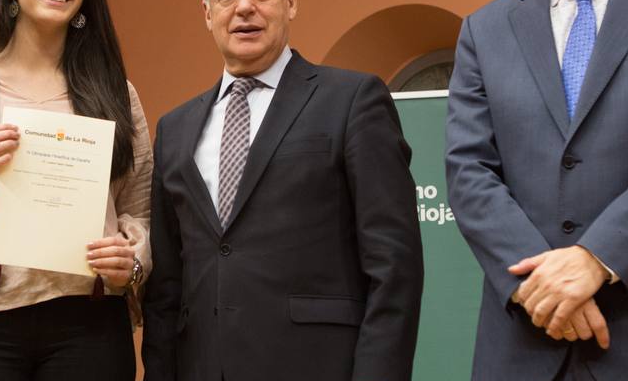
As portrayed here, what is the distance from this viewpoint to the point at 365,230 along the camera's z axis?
224 cm

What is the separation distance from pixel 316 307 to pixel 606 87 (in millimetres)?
593

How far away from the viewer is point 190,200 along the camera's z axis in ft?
7.73

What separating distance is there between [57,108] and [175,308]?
0.45 m

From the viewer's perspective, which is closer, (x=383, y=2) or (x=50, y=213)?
(x=50, y=213)

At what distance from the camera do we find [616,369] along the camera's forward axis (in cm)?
201

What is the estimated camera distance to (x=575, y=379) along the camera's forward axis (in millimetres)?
2039

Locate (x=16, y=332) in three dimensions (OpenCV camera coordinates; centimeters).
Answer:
(-52, 25, 225)

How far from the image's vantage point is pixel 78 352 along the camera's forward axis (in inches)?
89.3

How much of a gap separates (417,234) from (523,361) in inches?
12.9

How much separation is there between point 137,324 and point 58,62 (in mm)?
538

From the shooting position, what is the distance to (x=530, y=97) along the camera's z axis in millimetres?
2198

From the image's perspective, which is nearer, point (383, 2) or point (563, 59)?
point (563, 59)

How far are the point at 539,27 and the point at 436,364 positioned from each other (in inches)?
57.5

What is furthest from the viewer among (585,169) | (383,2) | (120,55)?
(383,2)

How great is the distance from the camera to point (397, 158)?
2.33 meters

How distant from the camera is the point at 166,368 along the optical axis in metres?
2.36

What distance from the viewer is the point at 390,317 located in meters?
2.19

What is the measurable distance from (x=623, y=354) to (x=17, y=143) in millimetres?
1082

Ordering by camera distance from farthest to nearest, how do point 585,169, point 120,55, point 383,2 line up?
point 383,2, point 120,55, point 585,169

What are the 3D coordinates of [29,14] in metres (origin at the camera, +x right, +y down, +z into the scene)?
(-0.55, -0.34, 2.46)

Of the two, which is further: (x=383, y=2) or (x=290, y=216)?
(x=383, y=2)

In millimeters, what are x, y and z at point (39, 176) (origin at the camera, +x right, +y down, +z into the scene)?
(-489, -25, 2281)
